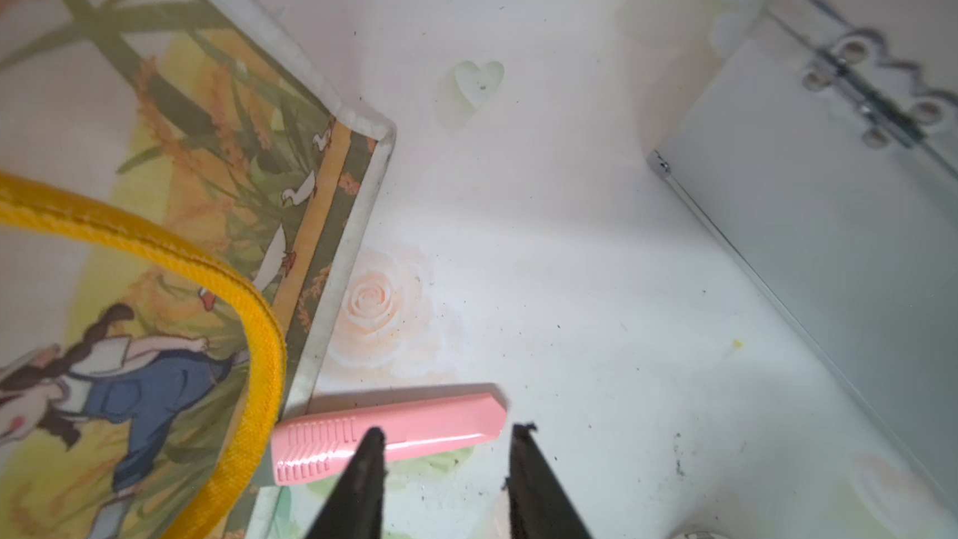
Prompt: With the picture turned half a revolution, where would the gripper lie relative to the pouch at (151,226), right or left?
Response: Left.

Prompt: After a horizontal flip of this photo, the pouch at (151,226) would be on which side of the gripper: left or right?
Response: Right.

